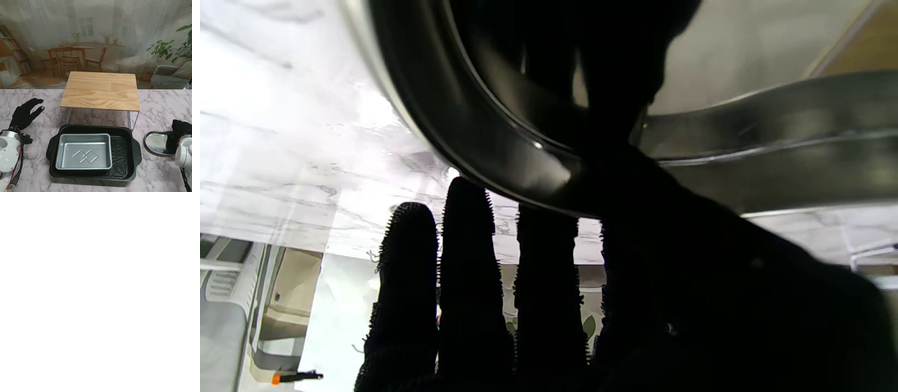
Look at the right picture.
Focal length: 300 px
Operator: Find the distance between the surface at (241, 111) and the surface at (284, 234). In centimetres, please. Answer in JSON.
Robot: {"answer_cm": 28.5}
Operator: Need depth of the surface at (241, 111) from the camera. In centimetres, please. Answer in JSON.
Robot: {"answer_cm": 9.3}
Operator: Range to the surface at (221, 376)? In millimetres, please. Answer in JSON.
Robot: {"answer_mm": 763}
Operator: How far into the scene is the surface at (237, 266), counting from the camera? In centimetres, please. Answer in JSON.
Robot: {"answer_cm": 83.9}
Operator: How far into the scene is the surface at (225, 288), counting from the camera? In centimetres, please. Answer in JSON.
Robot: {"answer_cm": 81.9}
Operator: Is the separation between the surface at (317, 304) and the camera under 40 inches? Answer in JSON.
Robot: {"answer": false}
